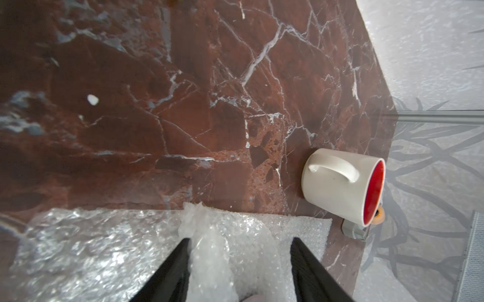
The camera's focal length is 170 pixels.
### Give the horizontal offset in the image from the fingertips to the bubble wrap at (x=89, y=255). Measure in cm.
9.5 cm left

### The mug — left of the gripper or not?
no

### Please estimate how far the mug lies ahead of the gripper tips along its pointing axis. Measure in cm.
10.4 cm

